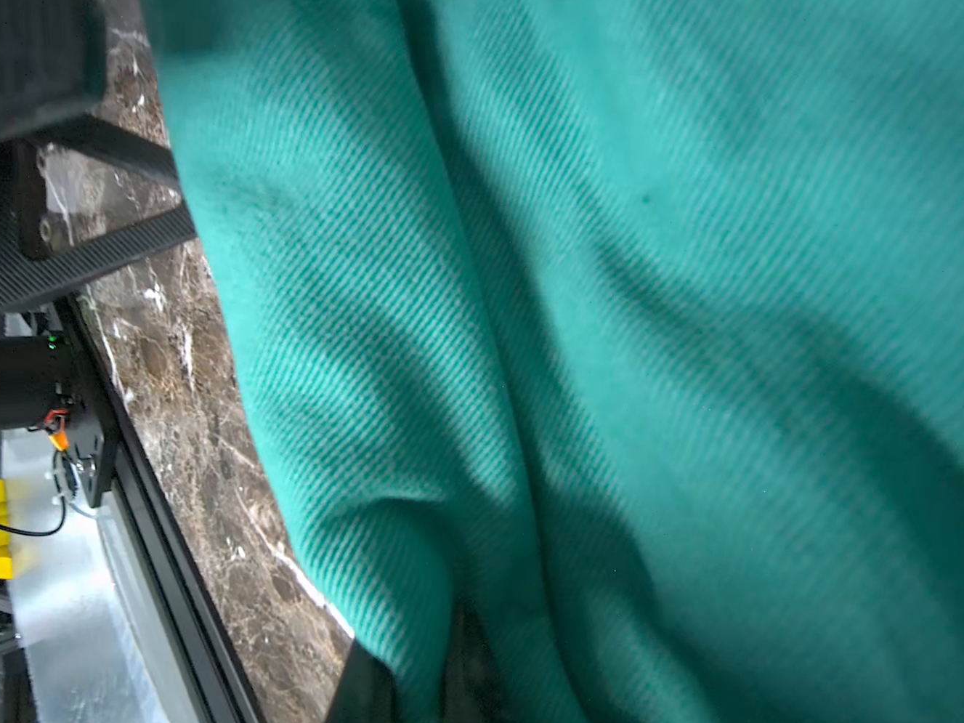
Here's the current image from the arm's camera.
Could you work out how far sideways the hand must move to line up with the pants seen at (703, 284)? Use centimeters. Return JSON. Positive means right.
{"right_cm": 4.1}
